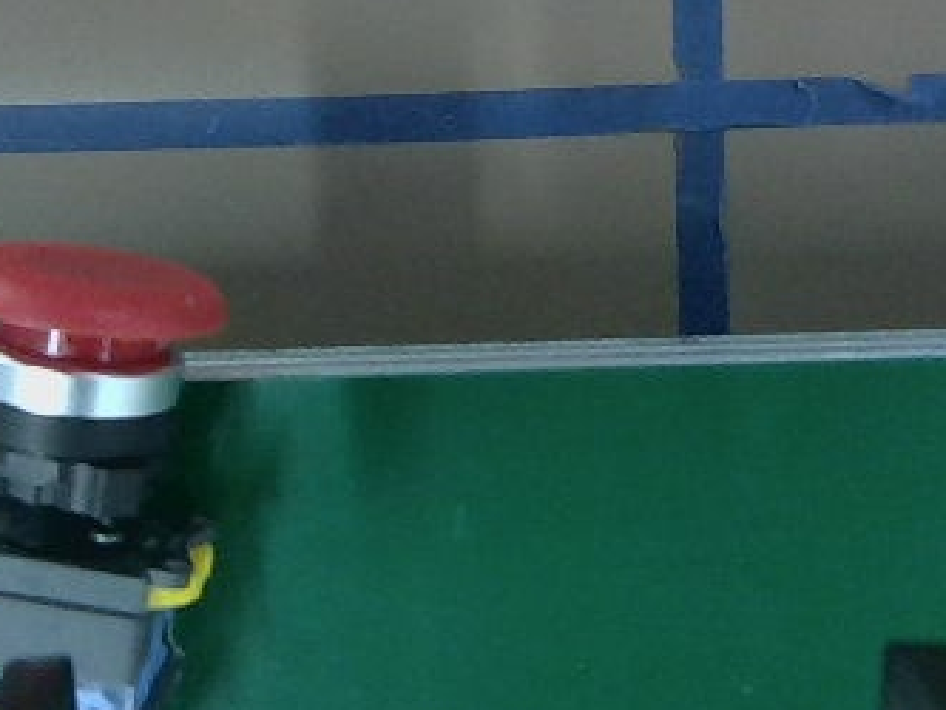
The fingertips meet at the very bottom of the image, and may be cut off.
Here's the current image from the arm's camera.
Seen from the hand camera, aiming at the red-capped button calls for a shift up.
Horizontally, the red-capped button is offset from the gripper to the left.
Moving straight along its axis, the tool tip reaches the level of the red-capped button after 4 centimetres.
